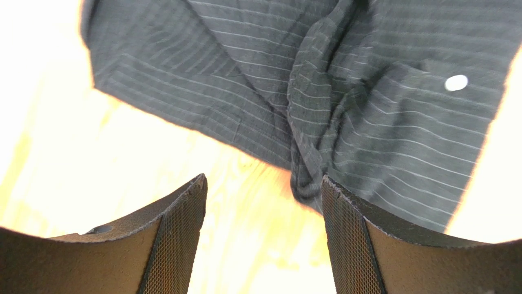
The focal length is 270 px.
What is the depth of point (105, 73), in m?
0.34
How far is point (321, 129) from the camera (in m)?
0.25
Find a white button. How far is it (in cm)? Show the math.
Position in the image: (456, 82)
Endpoints: (444, 85), (468, 80)
Size in the image = √((468 - 444)² + (85 - 80)²) = 25 px
True size ≈ 1.9 cm
Distance from the camera = focal length × true size / size in the image = 270 × 1.9 / 25 = 20.5 cm
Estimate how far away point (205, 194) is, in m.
0.15
